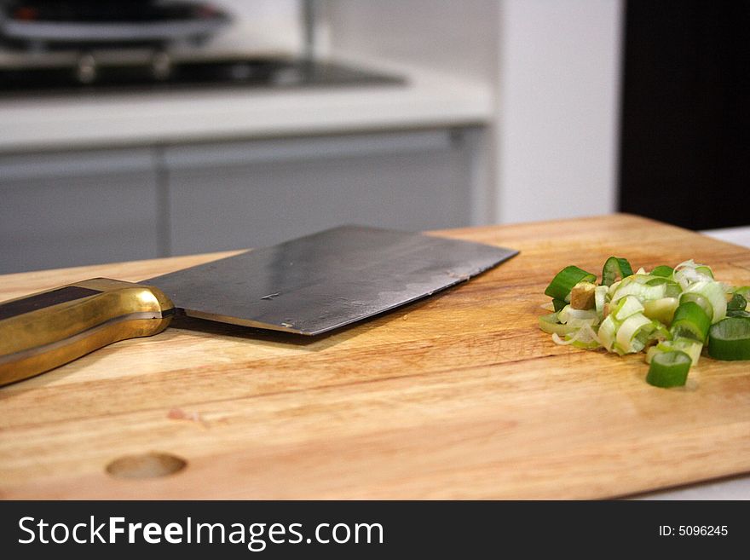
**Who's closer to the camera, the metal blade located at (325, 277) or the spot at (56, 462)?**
The spot at (56, 462)

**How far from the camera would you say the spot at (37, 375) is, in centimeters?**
61.0 centimeters

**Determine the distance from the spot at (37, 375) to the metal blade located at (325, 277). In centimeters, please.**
15.6 centimeters

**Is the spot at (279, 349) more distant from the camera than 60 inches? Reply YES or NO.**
NO

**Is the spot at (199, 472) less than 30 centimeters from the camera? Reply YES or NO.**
NO

